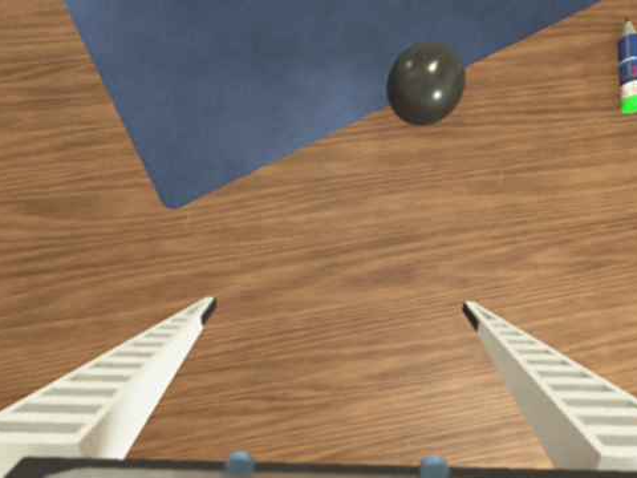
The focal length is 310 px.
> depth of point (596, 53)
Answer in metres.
0.308
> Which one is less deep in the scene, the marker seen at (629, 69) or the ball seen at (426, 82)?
ball
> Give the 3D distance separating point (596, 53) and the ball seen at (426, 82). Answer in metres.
0.229
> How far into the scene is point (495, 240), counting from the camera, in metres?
0.281
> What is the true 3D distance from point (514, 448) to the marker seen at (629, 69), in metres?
0.375
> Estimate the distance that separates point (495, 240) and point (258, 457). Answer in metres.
0.280
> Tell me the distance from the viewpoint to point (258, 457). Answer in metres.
0.258
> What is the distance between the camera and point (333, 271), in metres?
0.279
